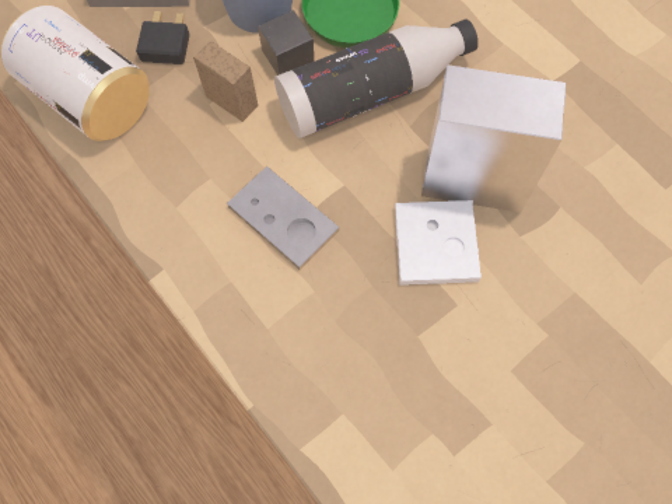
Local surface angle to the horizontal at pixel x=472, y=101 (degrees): 0
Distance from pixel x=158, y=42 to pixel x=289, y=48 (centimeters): 12.6
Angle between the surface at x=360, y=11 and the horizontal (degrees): 0
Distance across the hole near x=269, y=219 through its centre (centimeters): 1.0
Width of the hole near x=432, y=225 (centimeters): 1.0
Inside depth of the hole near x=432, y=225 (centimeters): 0.6
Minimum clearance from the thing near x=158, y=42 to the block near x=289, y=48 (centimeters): 7.1
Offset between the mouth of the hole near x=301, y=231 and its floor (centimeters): 0.7
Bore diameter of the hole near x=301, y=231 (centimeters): 2.5
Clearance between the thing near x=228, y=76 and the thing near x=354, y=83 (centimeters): 1.8
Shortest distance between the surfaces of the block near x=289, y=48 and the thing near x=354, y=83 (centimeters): 2.0
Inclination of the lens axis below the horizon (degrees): 69
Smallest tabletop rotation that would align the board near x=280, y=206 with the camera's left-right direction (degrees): 43
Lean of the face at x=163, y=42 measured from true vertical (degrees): 90
